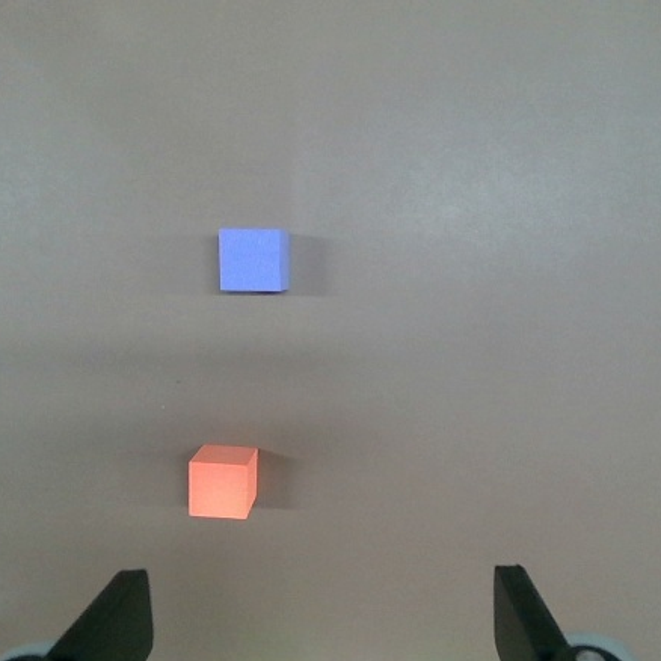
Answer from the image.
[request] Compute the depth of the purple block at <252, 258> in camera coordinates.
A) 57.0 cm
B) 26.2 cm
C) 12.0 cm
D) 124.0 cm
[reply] A
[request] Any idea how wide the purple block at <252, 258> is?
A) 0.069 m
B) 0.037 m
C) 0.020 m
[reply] A
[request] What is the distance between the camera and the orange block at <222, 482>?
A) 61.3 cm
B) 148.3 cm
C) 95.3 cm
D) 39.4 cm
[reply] A
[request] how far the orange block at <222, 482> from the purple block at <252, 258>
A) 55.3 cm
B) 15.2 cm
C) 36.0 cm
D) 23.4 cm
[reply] D
